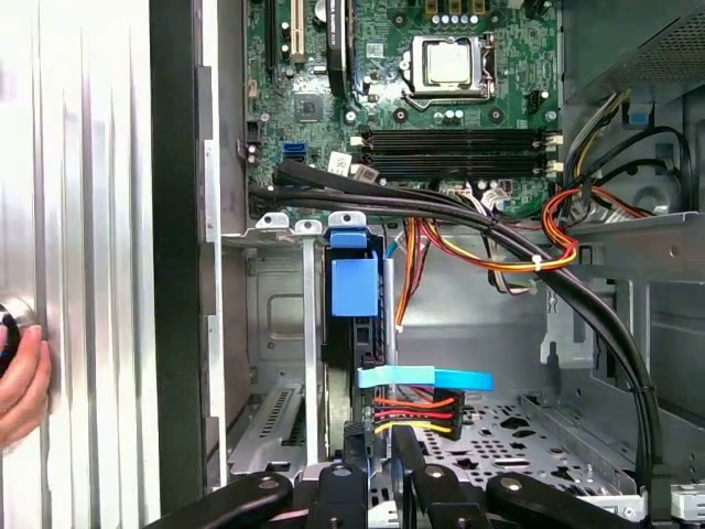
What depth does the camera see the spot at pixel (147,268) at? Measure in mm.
roughly 354 millimetres

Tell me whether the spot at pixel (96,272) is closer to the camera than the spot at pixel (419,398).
nope

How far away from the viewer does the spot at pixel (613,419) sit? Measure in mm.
roughly 282 millimetres

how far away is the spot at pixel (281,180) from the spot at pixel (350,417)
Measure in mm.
roughly 172 millimetres

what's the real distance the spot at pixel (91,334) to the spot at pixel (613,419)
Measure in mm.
roughly 395 millimetres

